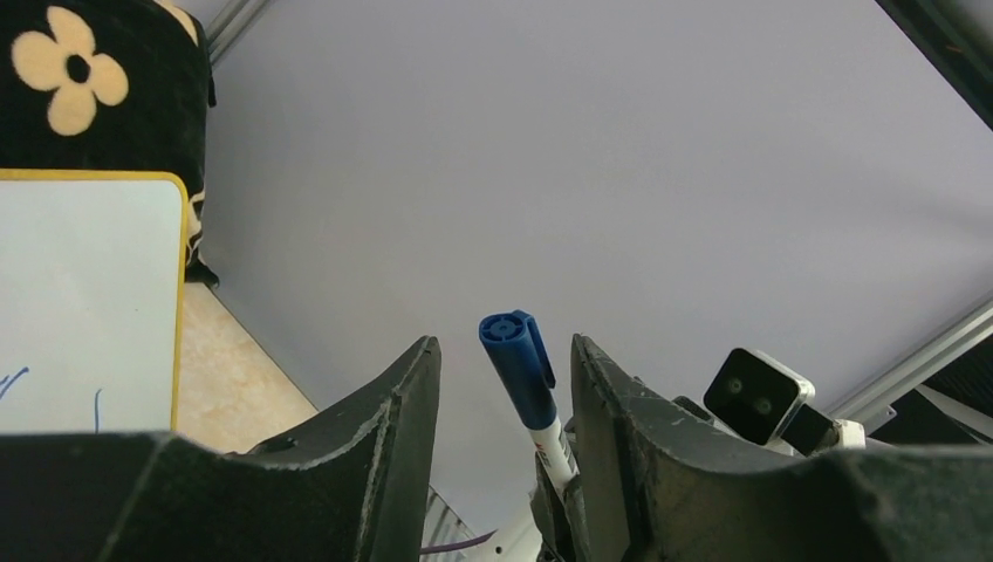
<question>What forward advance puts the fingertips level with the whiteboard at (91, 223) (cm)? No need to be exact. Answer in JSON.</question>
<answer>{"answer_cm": 16}</answer>
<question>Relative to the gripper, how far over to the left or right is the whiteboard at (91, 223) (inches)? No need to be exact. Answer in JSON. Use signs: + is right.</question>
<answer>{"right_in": -11}</answer>
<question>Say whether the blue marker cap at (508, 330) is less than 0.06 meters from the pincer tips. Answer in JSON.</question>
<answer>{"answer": true}</answer>
